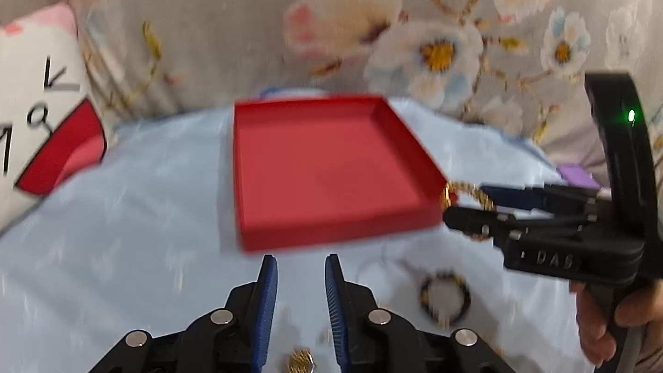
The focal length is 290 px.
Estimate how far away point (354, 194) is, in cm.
35.2
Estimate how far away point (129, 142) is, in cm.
40.6
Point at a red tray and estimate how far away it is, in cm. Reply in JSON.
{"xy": [324, 170], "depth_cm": 38.1}
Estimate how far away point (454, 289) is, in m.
0.253
